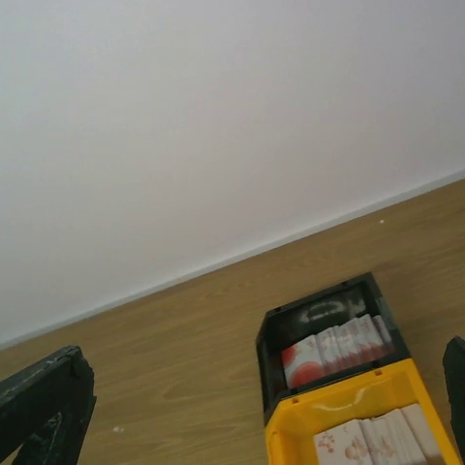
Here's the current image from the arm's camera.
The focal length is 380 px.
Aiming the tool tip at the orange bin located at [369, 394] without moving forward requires 10.2 cm to the right and 24.0 cm down.
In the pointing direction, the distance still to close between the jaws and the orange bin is 19.7 cm.
